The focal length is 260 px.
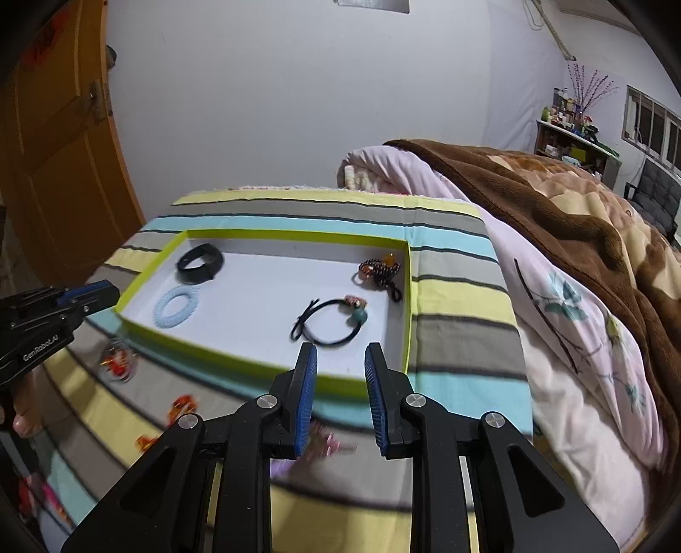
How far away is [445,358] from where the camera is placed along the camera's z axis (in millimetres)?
185

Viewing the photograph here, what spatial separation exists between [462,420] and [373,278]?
0.592 feet

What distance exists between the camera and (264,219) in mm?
365

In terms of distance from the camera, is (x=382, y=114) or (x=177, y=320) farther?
(x=382, y=114)

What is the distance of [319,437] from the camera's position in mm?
151

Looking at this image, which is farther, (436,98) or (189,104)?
(436,98)

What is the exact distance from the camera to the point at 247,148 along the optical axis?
1116mm

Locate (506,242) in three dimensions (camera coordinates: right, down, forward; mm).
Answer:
(273, -70, 359)

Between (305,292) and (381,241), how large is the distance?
0.296ft

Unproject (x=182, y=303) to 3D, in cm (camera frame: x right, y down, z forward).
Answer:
(-16.5, 1.9, 24.2)

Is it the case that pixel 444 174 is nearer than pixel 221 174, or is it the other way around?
pixel 444 174

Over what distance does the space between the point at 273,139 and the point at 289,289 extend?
1167 mm

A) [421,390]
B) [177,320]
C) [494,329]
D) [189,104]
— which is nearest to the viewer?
[421,390]

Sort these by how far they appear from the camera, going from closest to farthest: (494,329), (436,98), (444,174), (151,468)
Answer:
1. (151,468)
2. (494,329)
3. (444,174)
4. (436,98)

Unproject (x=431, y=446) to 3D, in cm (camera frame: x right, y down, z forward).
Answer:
(2.5, 4.3, 5.7)

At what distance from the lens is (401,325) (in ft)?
0.701

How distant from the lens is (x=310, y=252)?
0.282m

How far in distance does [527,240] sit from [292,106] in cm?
116.1

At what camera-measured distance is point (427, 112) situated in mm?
1204

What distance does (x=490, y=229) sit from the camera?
1.260 ft

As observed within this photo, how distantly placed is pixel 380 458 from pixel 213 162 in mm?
1379

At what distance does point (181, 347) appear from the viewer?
18.3cm

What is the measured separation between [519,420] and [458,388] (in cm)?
5.8
